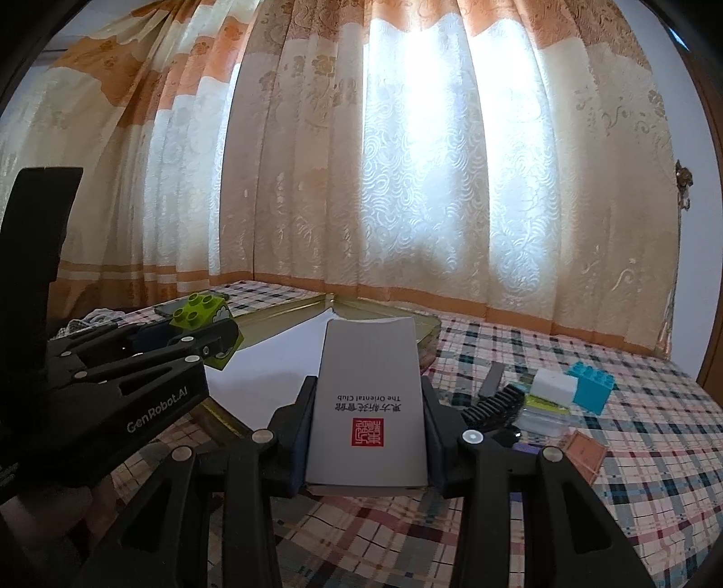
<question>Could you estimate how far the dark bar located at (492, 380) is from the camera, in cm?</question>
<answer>approximately 26.6 cm</answer>
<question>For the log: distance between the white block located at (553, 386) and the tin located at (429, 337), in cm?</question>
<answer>approximately 16.1 cm</answer>
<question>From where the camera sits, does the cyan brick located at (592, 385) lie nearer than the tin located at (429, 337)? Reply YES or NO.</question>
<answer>YES</answer>
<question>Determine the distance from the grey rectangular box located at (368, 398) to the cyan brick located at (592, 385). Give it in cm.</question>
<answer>approximately 27.1 cm</answer>
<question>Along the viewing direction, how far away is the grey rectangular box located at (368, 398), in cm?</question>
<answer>approximately 9.8 cm</answer>
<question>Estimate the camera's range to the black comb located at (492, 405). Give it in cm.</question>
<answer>approximately 18.5 cm</answer>
